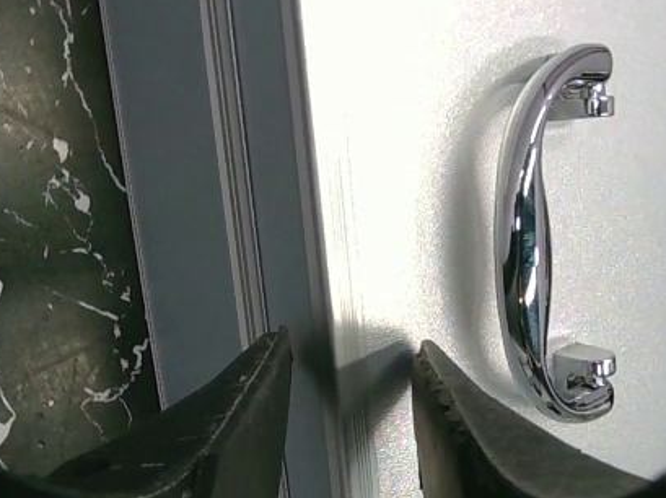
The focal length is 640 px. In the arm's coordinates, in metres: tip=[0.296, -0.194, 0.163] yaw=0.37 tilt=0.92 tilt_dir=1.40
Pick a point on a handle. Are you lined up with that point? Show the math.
Handle: pixel (570, 384)
Going straight down, the gripper lands at: (346, 352)
Offset right in the picture ~ 0.061 m
Offset up in the picture ~ -0.014 m
Picture right, in the arm's axes = (cos(yaw), sin(yaw)) = (cos(0.37), sin(0.37)) = (0.932, 0.362)
Picture up, in the arm's axes = (-sin(yaw), cos(yaw)) = (-0.362, 0.932)
Move = offset right * picture right + offset up * picture up = 0.061 * (0.932, 0.362) + (-0.014) * (-0.362, 0.932) = (0.062, 0.009) m
Goal = tip + move = (0.296, -0.194) + (0.062, 0.009) = (0.358, -0.185) m
Distance to move = sqrt(0.062**2 + 0.009**2) = 0.063 m
Lined up (within 0.02 m)? 0.063 >= 0.02, so no
